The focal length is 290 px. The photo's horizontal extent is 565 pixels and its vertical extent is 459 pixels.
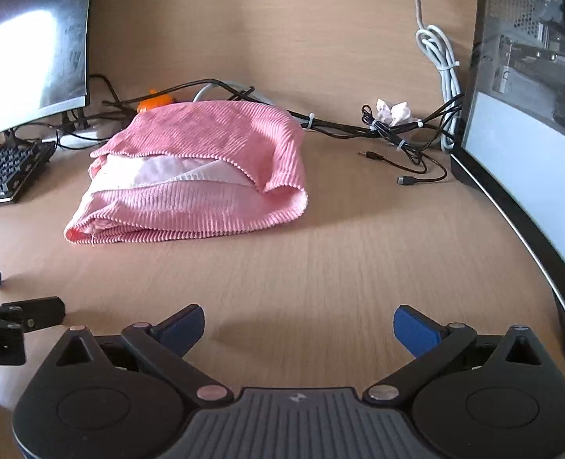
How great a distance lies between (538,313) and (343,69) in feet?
1.261

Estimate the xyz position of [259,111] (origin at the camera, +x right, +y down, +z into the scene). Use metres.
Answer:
(-0.026, -0.128, 0.297)

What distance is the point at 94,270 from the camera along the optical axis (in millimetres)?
191

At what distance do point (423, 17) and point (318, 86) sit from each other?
0.635ft

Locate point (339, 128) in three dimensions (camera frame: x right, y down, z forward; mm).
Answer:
(79, -143, 388)

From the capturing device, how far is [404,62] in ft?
1.131

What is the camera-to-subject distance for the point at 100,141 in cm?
41.0

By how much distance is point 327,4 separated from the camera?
0.315 m

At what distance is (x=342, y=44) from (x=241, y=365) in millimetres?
408

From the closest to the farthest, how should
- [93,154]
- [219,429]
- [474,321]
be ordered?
[219,429], [474,321], [93,154]

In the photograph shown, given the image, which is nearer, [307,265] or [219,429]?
[219,429]

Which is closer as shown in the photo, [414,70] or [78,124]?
[414,70]

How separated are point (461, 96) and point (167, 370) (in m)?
0.445

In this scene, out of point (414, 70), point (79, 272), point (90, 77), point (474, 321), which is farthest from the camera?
point (90, 77)

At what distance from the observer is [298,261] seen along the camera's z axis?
0.670ft

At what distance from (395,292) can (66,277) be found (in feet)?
0.810

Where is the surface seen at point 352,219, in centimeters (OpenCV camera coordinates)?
(6.0, -0.9, 24.7)

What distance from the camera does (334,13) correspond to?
12.65 inches

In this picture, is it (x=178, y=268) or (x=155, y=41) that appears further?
(x=155, y=41)

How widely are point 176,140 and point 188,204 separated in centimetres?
7.5

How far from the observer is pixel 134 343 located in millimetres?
74

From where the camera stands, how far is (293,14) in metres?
0.331

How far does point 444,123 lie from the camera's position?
35.8 cm
